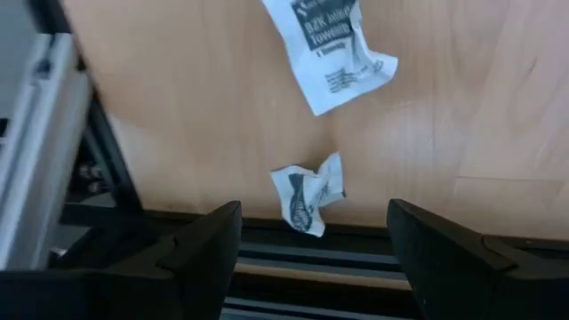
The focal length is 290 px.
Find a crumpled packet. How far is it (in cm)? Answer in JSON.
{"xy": [308, 197], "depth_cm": 15.6}
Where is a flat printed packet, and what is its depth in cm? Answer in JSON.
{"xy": [331, 53], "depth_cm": 11.5}
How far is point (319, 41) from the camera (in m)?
0.113
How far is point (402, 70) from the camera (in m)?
0.118
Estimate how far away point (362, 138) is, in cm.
13.9
